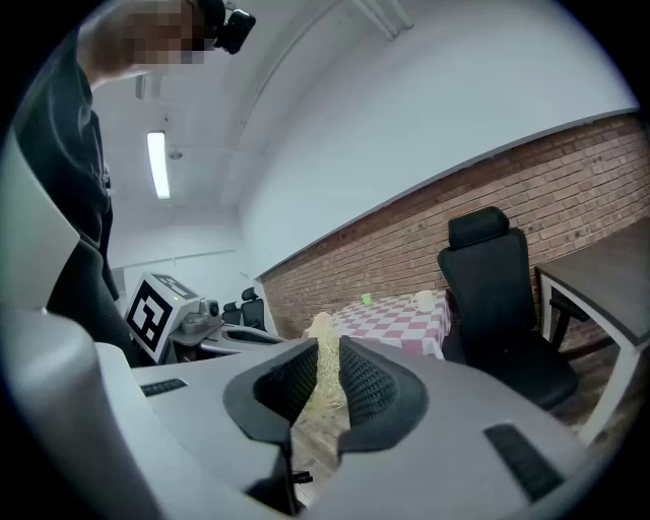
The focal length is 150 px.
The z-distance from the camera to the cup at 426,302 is 0.68 metres.
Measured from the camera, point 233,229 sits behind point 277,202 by 1.28 metres.
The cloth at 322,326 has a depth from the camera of 0.11 metres.
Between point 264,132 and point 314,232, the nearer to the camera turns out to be point 314,232.
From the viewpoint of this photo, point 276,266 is 2.58 metres away.
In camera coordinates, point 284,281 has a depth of 2.46 metres.
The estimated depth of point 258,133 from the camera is 1.80 metres.
